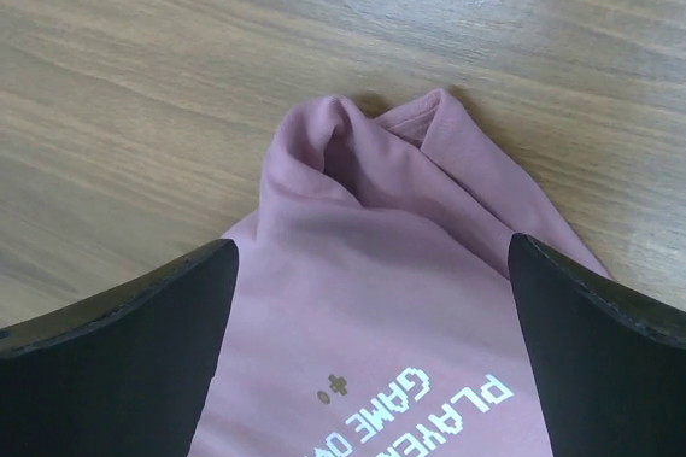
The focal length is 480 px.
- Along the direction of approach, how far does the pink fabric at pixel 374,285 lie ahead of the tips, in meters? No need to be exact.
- 0.01 m.
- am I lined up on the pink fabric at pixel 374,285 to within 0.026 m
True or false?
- False.
